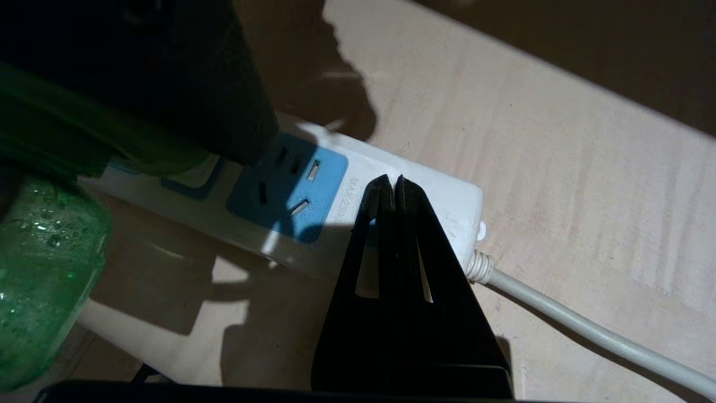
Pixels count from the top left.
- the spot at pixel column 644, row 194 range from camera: 171 millimeters
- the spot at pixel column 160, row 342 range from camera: 161 millimeters
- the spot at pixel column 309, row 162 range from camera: 131 millimeters
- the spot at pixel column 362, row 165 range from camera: 131 millimeters
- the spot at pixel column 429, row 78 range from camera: 190 millimeters
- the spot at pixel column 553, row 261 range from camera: 166 millimeters
